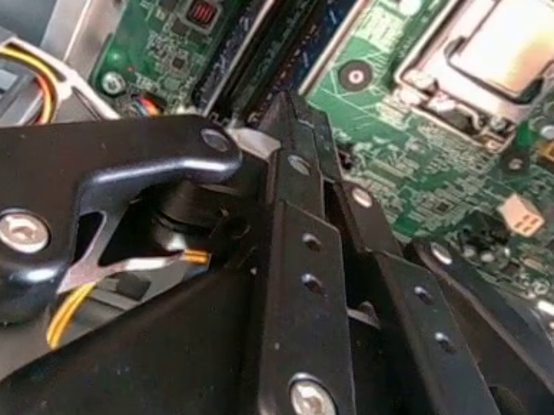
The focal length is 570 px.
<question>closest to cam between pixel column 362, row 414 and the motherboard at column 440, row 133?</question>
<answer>pixel column 362, row 414</answer>
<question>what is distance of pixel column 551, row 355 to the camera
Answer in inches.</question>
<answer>approximately 4.3 inches</answer>
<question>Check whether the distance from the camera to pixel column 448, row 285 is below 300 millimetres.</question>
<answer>yep</answer>
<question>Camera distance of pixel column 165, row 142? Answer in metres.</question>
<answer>approximately 0.107 metres</answer>
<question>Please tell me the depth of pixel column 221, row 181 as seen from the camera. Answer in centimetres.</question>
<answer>approximately 11.5 centimetres</answer>
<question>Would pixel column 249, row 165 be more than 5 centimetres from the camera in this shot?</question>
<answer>yep</answer>
